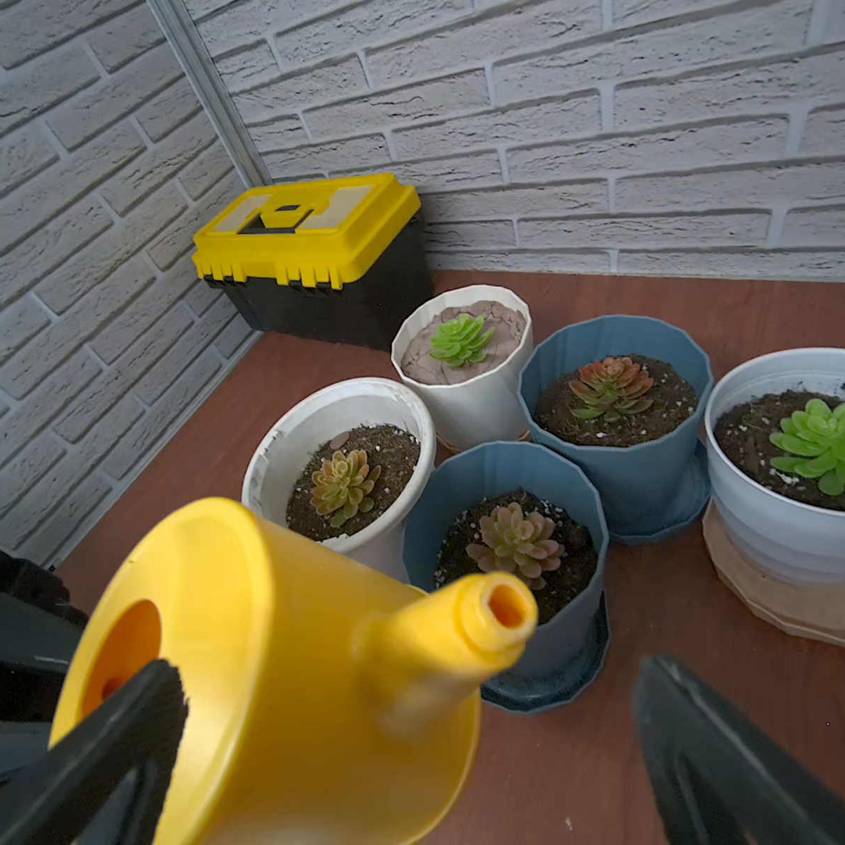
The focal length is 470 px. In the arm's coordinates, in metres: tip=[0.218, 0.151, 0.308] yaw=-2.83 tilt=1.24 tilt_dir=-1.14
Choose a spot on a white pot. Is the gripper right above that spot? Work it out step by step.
White pot: at (809, 543)
Spot straight below the gripper: (573, 832)
Error right in the image ≈ 0.173 m
Error up in the image ≈ 0.118 m
Image right, in the arm's axes = (cos(yaw), sin(yaw)) = (cos(-2.83), sin(-2.83)) = (-0.952, -0.307)
Image up, in the arm's axes = (-sin(yaw), cos(yaw)) = (0.307, -0.952)
Move = error right * image right + error up * image up = 0.173 * (-0.952, -0.307) + 0.118 * (0.307, -0.952) = (-0.128, -0.165) m
New position = tip + move = (0.218, 0.151) + (-0.128, -0.165) = (0.090, -0.014) m
Distance to move = sqrt((-0.128)^2 + (-0.165)^2) = 0.209 m
Lined up (within 0.02 m)? 0.209 >= 0.02, so no
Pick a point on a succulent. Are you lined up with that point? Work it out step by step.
Succulent: at (837, 441)
Spot straight below the gripper: (573, 832)
Error right in the image ≈ 0.204 m
Error up in the image ≈ 0.161 m
Image right, in the arm's axes = (cos(yaw), sin(yaw)) = (cos(-2.83), sin(-2.83)) = (-0.952, -0.307)
Image up, in the arm's axes = (-sin(yaw), cos(yaw)) = (0.307, -0.952)
Move = error right * image right + error up * image up = 0.204 * (-0.952, -0.307) + 0.161 * (0.307, -0.952) = (-0.145, -0.216) m
New position = tip + move = (0.218, 0.151) + (-0.145, -0.216) = (0.073, -0.065) m
Distance to move = sqrt((-0.145)^2 + (-0.216)^2) = 0.260 m
Lined up (within 0.02 m)? 0.260 >= 0.02, so no
